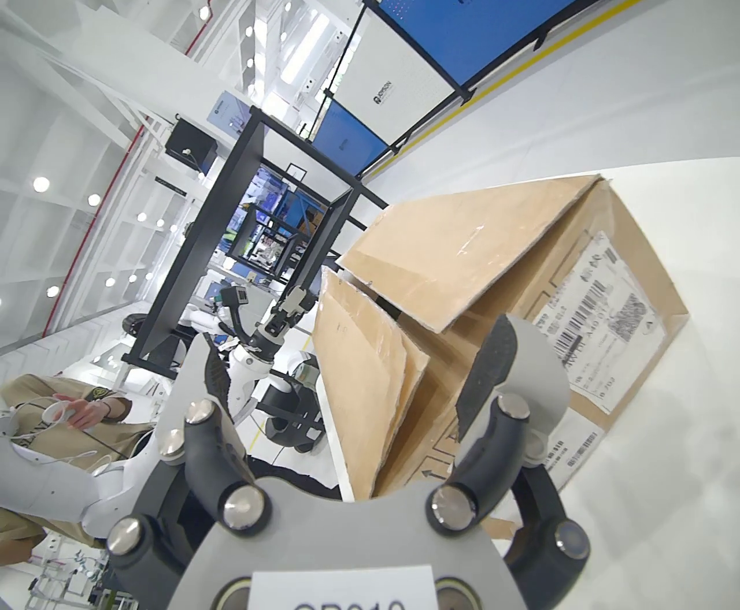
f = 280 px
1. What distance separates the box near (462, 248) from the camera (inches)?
8.0in
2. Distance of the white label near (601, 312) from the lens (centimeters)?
16.8cm
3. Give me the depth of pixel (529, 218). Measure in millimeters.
164mm
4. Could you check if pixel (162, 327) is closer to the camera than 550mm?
no
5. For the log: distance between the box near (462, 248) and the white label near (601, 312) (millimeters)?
96mm
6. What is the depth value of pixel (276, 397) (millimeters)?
1350mm
